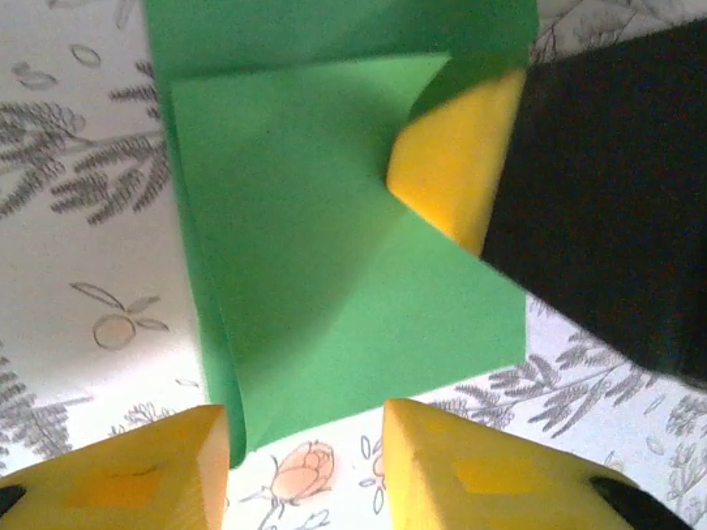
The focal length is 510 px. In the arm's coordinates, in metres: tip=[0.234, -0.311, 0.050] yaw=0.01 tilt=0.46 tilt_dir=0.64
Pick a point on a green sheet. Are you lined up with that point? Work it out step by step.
Green sheet: at (305, 291)
Going straight down, the gripper lands at: (253, 358)
Offset right in the picture ≈ 0.013 m
Offset up in the picture ≈ 0.016 m
Picture right, in the arm's axes = (cos(yaw), sin(yaw)) = (cos(0.01), sin(0.01)) = (1.000, 0.010)
Picture up, in the arm's axes = (-sin(yaw), cos(yaw)) = (-0.010, 1.000)
Move = offset right × picture right + offset up × picture up = 0.013 × (1.000, 0.010) + 0.016 × (-0.010, 1.000) = (0.013, 0.016) m
Target = tip + move = (0.234, -0.311) + (0.013, 0.016) = (0.247, -0.295) m
Distance to move = √(0.013² + 0.016²) = 0.021 m
Lined up (within 0.02 m)? 0.021 ≥ 0.02, so no
